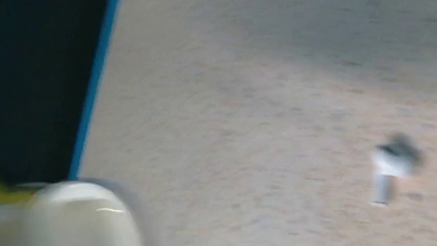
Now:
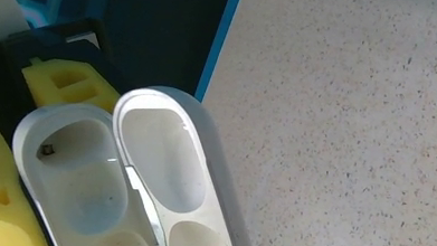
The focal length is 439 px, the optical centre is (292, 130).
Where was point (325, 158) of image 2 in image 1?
[212, 189]
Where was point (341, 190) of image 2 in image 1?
[231, 224]
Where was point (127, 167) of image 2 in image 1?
moved
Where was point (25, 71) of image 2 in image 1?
out of view
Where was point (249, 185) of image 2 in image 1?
[141, 226]
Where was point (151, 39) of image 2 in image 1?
[19, 74]
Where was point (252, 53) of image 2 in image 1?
[131, 79]
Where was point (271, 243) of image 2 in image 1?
out of view
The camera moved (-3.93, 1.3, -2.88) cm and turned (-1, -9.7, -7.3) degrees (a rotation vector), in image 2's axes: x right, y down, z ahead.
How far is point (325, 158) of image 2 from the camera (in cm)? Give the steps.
Match in image 1: (212, 189)
Lens distortion: small
Corrected for the turn = (212, 189) rotated by (1, 9.7, 7.3) degrees = (281, 175)
Parallax in x = 281 - 325 = -44 px
Pixels from centre = 281 - 292 = -11 px
Depth = (focal length · move right - pixels from centre · move ahead) / parallax = (439 · (-3.93) - (-11) · (-2.88)) / (-44) = (-1725.27 - 31.68) / (-44) = -1756.95 / (-44) = 39.9 cm
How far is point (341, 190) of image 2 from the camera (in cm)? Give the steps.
Match in image 1: (231, 224)
Lens distortion: small
Corrected for the turn = (231, 224) rotated by (1, 9.7, 7.3) degrees = (295, 211)
Parallax in x = 295 - 341 = -46 px
Pixels from centre = 295 - 292 = 3 px
Depth = (focal length · move right - pixels from centre · move ahead) / parallax = (439 · (-3.93) - 3 · (-2.88)) / (-46) = (-1725.27 - (-8.64)) / (-46) = -1716.63 / (-46) = 37.3 cm
